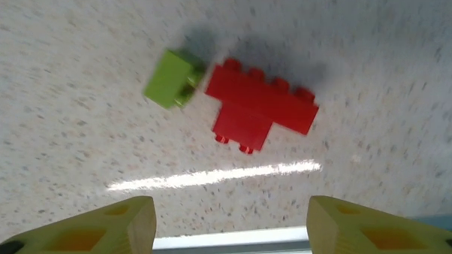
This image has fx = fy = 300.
### In a Ken Burns effect going from the red brick at (260, 101) to the small green brick at (172, 79), does the view drift left or right?
A. left
B. right
A

### If we want the small green brick at (172, 79) and the red brick at (260, 101) less likely to touch, which way should the small green brick at (172, 79) be nudged sideways in the picture, right or left?
A. right
B. left
B

